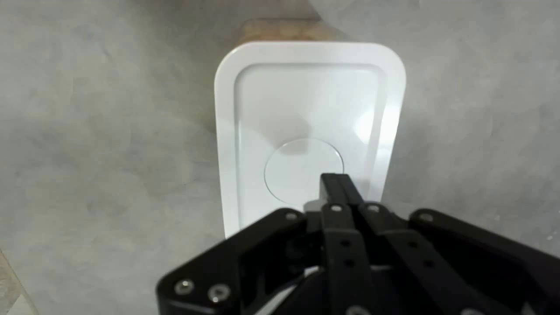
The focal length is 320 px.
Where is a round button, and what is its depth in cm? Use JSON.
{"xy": [306, 158], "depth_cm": 20.1}
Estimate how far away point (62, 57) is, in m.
0.31
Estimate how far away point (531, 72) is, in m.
0.35
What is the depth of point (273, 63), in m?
0.17
